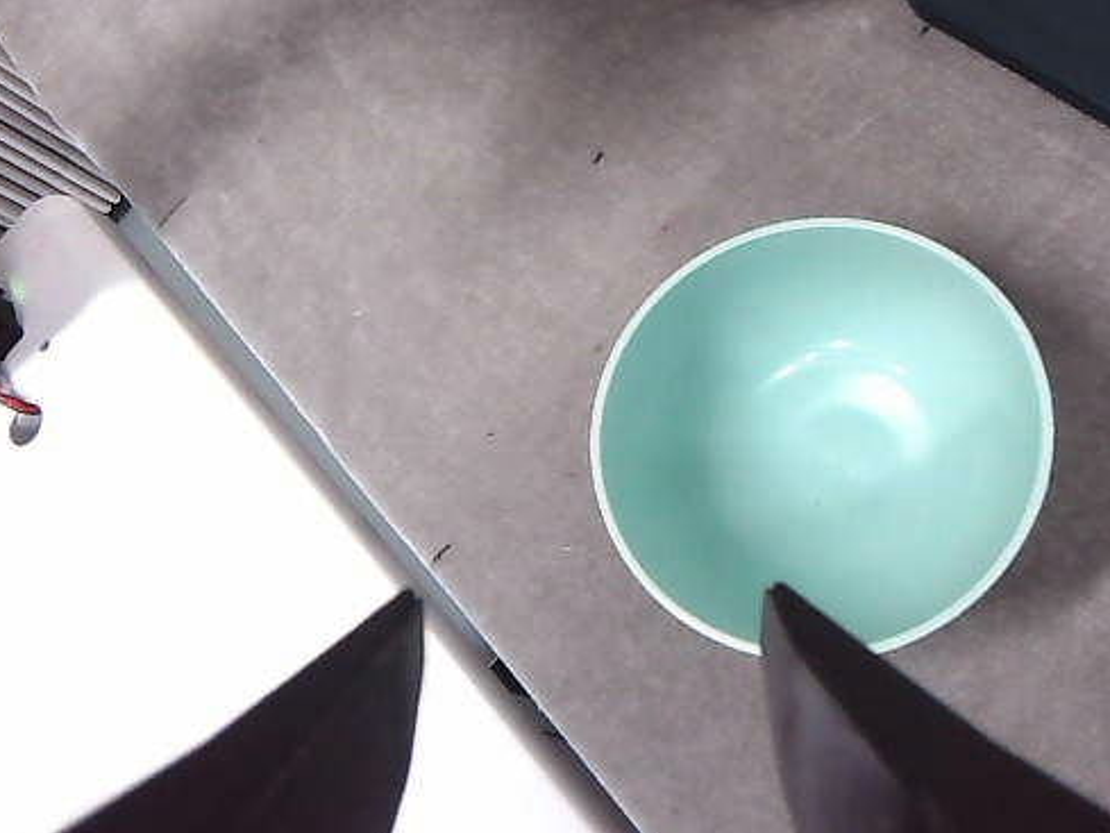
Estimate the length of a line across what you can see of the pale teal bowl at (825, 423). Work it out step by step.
Physical size: about 12.3 cm
Edges: (593, 435), (1052, 435)
Size in pixels = 1052 - 593 = 459 px
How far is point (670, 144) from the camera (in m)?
0.375
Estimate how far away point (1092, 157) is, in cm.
31.4
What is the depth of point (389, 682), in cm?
10.5
